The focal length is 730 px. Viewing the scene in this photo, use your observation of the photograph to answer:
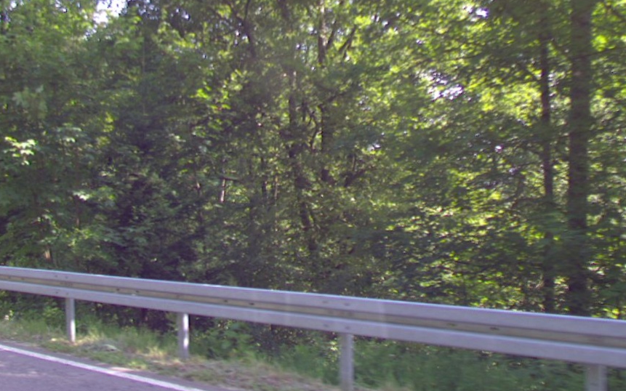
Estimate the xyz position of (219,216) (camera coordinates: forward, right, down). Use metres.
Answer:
(16.41, -2.16, 0.47)

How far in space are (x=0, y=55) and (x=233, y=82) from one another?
7420 millimetres

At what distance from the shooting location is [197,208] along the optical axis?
47.4ft

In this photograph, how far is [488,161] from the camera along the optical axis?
10482mm

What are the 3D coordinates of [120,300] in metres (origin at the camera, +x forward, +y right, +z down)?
(7.84, -2.14, 1.13)

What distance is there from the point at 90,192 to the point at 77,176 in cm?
82

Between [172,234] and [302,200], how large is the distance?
9240 millimetres

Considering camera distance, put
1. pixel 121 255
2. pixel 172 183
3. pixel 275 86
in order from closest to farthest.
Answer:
pixel 121 255 → pixel 172 183 → pixel 275 86

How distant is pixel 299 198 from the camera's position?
73.2 feet

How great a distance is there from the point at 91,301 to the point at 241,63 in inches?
515

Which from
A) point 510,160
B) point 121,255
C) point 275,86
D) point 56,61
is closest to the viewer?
point 510,160

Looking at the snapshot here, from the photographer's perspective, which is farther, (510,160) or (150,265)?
(150,265)

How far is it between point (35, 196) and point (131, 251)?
2793 mm

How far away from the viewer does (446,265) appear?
11.6m

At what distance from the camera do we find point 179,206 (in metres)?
15.0

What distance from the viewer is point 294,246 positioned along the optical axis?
19.3m

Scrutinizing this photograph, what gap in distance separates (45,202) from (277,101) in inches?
332

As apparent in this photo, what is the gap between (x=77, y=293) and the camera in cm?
831

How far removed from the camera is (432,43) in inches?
615

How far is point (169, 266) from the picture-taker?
1528 centimetres

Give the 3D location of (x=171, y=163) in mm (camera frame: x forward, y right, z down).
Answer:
(16772, -3345, -725)

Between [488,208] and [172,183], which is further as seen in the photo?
[172,183]

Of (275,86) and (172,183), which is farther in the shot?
(275,86)
